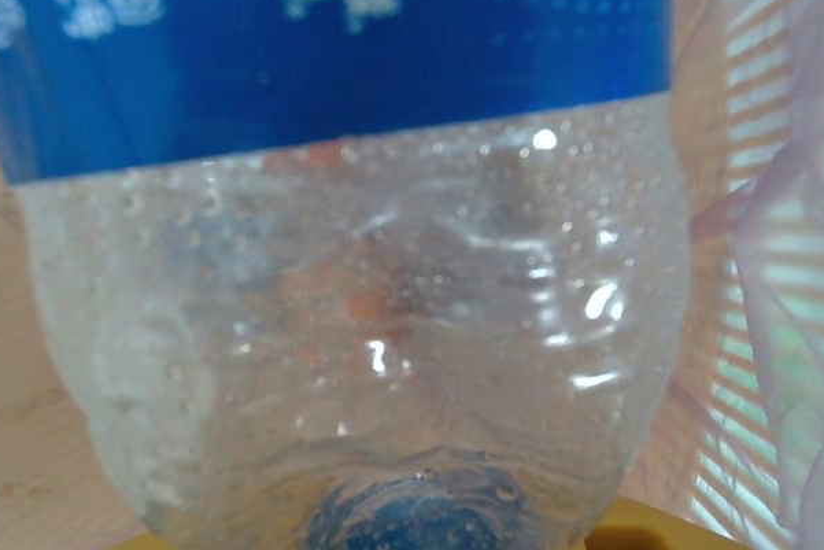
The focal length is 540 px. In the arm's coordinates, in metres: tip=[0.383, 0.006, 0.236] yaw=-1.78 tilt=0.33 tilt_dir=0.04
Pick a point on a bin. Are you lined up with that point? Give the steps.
Bin: pixel (752, 148)
Going straight down, the gripper lands at: (456, 309)
Offset right in the image ~ 0.164 m
Offset up in the image ~ 0.087 m
Image right, in the arm's axes = (cos(yaw), sin(yaw)) = (cos(-1.78), sin(-1.78)) = (-0.208, -0.978)
Image up, in the arm's axes = (-sin(yaw), cos(yaw)) = (0.978, -0.208)
Move = offset right * image right + offset up * image up = 0.164 * (-0.208, -0.978) + 0.087 * (0.978, -0.208) = (0.051, -0.178) m
New position = tip + move = (0.383, 0.006) + (0.051, -0.178) = (0.434, -0.172) m
Distance to move = sqrt(0.051**2 + (-0.178)**2) = 0.185 m
Lined up (within 0.02 m)? 0.185 >= 0.02, so no
